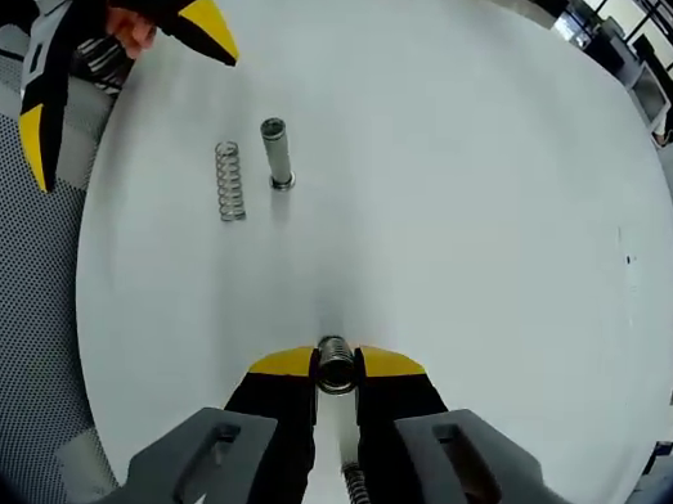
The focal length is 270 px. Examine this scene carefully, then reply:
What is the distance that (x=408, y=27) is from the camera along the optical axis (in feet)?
0.708

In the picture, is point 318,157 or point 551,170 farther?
point 551,170

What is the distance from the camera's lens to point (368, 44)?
20.1 centimetres

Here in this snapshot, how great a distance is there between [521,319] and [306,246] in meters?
0.164

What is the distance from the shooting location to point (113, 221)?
0.147 metres

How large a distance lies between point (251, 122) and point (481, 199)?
176mm

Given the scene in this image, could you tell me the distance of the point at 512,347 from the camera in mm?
159

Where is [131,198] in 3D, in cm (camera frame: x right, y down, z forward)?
(-14.5, -3.5, 15.1)

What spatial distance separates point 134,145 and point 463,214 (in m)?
0.255

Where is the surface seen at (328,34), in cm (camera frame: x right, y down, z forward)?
(-0.5, -20.7, 20.0)

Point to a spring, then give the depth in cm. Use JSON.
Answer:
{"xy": [336, 364], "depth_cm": 11.0}

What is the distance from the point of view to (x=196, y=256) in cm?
15.0

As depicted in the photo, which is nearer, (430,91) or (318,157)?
(318,157)

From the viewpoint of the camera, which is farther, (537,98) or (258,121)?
(537,98)

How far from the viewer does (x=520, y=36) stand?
0.844ft

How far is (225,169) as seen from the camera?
15.9cm

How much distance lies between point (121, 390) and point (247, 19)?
0.353m

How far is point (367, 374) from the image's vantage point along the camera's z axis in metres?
0.089
